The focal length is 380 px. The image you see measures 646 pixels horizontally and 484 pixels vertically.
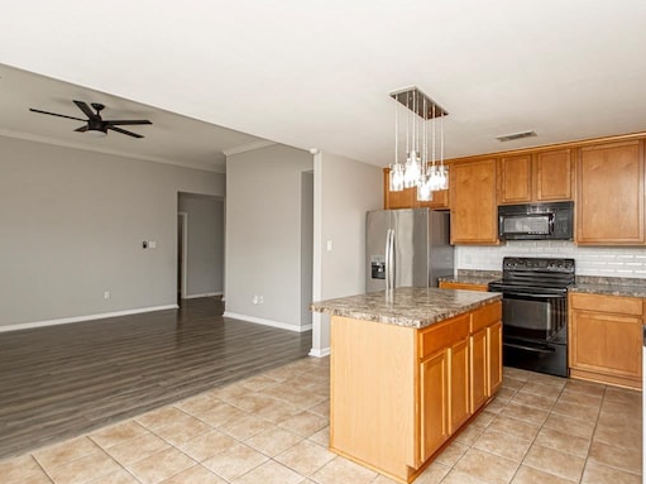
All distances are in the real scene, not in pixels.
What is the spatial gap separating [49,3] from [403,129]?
8.76 feet

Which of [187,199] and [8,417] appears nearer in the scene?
[8,417]

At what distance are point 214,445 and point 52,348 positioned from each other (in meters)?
3.37

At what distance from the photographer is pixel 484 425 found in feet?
8.88

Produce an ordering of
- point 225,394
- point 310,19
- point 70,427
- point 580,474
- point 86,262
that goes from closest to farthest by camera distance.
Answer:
point 310,19 → point 580,474 → point 70,427 → point 225,394 → point 86,262

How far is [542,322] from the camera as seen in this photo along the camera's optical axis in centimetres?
361

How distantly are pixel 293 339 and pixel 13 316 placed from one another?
13.2 ft

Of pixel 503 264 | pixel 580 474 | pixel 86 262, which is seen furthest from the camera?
pixel 86 262

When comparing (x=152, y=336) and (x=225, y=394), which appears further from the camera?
(x=152, y=336)

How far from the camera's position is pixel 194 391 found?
336 centimetres

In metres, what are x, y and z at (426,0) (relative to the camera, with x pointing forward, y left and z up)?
(1.65, -0.45, 1.05)

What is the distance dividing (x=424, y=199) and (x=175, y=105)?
2.02 meters

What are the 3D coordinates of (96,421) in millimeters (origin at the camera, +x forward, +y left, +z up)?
(2802, 1613, -1281)

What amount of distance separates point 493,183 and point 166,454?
13.3 feet

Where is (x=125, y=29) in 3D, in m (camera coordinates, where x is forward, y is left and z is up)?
(1.92, 0.97, 1.05)

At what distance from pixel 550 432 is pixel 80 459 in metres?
2.99

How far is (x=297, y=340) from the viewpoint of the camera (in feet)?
16.7

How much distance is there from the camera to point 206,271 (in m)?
9.05

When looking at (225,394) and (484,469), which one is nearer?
(484,469)

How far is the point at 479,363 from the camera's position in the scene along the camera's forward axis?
2740 millimetres

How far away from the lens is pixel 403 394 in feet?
6.80

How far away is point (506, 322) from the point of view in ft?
12.5

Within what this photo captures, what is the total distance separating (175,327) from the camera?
19.0 feet
